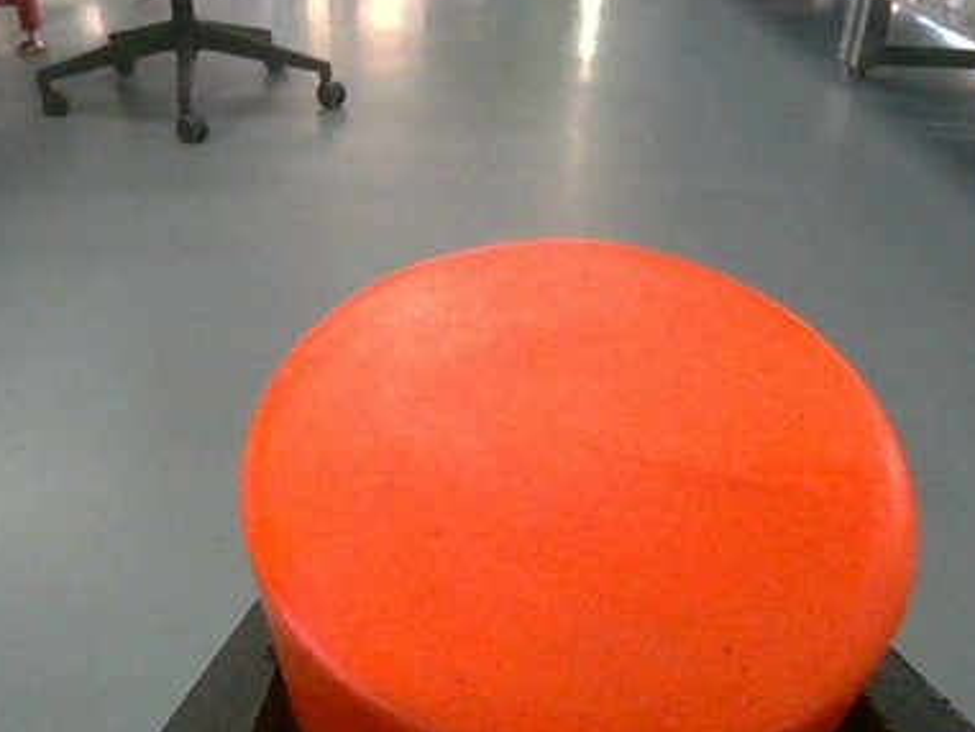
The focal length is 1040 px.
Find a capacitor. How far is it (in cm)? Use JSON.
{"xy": [582, 551], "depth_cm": 6.4}
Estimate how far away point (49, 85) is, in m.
2.185
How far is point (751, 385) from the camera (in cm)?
7.1
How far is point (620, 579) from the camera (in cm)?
6.3
